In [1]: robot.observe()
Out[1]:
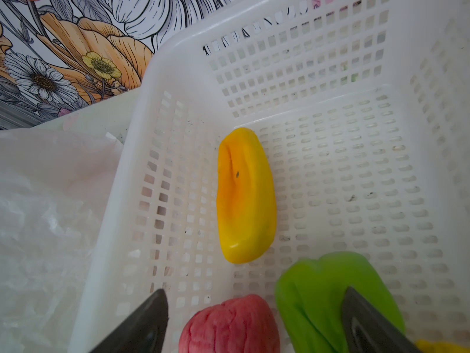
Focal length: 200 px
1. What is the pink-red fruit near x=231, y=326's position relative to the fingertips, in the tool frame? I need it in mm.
13 to the left, 36 down, 10 forward
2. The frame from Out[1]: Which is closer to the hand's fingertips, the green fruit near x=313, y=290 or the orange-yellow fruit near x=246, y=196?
green fruit
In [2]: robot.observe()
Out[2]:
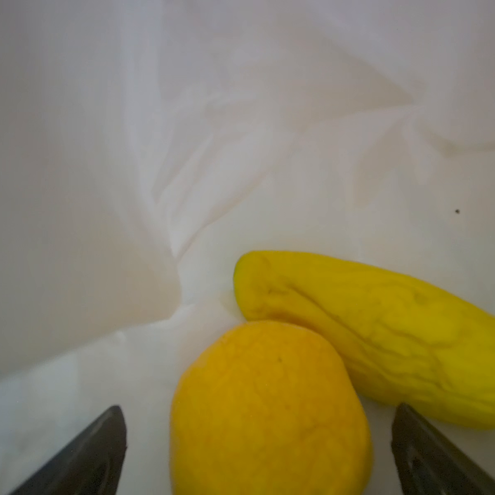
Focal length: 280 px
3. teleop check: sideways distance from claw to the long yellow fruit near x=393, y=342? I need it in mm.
52 to the right
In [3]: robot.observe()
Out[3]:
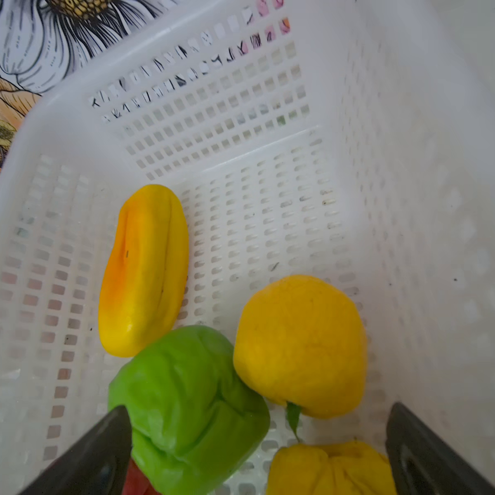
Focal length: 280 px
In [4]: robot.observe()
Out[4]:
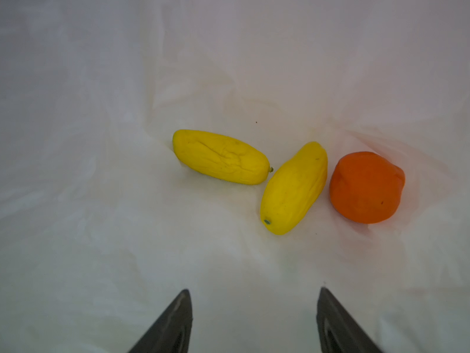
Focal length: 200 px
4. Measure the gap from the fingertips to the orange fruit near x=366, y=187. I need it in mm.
171
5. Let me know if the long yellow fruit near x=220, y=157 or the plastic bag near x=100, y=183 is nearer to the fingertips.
long yellow fruit
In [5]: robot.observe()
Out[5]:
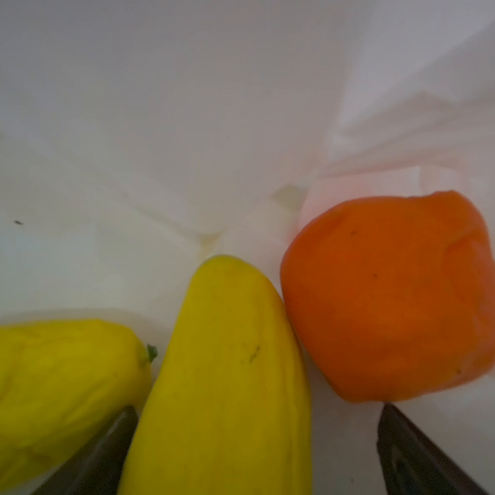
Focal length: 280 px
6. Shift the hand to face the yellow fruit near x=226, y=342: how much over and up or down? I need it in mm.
9 to the left, 26 up
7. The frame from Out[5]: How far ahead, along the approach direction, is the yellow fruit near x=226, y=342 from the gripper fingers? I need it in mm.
7
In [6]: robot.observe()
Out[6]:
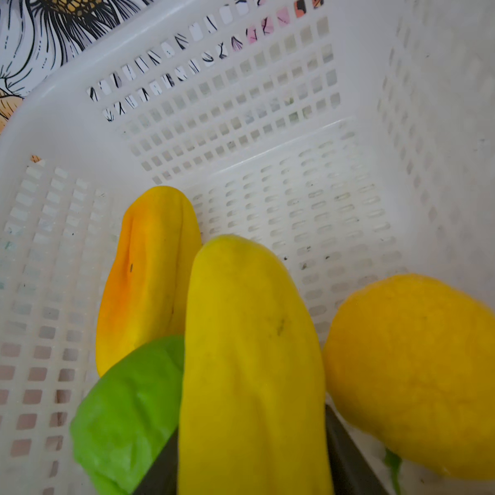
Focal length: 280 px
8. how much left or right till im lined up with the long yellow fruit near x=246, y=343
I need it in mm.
2 to the left
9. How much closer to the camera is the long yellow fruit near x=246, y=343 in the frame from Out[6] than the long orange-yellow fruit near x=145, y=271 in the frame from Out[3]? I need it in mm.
118
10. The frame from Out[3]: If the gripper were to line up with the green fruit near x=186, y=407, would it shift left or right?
left
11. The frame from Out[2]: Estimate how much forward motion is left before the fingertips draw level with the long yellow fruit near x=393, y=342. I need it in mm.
18
